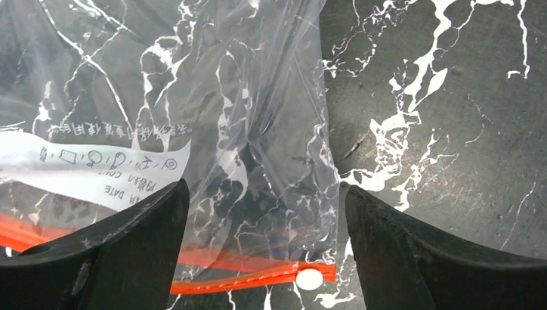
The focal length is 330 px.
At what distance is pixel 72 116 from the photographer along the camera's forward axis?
0.205 meters

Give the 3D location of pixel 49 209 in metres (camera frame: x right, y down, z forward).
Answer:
(-0.150, 0.037, 0.215)

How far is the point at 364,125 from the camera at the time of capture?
0.617ft

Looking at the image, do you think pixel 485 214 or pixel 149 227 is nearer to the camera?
pixel 149 227

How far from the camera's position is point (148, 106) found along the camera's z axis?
19.9cm

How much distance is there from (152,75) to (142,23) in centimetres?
3.2

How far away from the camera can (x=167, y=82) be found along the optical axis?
196 millimetres

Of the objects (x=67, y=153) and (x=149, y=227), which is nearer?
(x=149, y=227)

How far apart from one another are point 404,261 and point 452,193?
4.93 inches

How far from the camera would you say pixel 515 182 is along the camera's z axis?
184mm

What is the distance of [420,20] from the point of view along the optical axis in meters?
0.178

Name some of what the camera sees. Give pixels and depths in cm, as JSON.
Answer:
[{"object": "zip-top bag", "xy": [182, 79], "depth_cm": 19.5}]

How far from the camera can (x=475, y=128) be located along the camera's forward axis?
0.182 meters

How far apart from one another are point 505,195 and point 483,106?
0.052 meters

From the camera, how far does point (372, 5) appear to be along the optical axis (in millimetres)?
180

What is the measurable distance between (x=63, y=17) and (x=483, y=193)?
0.272m

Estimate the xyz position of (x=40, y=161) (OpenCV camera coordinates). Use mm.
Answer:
(-150, 4, 207)

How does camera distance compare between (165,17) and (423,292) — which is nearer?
(423,292)
